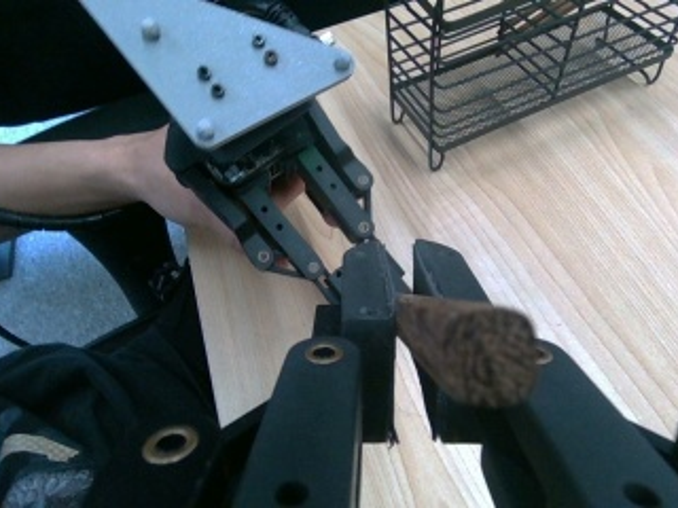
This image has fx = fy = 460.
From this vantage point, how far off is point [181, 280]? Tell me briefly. The scene depth at point [181, 280] is 0.412 m.
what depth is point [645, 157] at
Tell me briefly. The photo places point [645, 157] at a depth of 0.324 m.
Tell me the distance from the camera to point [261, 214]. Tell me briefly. The distance from the camera to point [261, 214] is 0.214 m.
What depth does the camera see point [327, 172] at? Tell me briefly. The photo places point [327, 172] at a depth of 0.214 m.
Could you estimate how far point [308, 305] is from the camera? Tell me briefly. The range from the camera to point [308, 305] is 0.301 m.
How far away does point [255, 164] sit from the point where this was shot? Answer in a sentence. The distance from the camera to point [255, 164] comes out to 0.208 m.
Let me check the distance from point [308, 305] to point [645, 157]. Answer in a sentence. A straight line from point [308, 305] to point [645, 157] would be 0.264 m long.
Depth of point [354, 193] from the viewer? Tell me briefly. Point [354, 193] has a depth from the camera of 0.217 m.
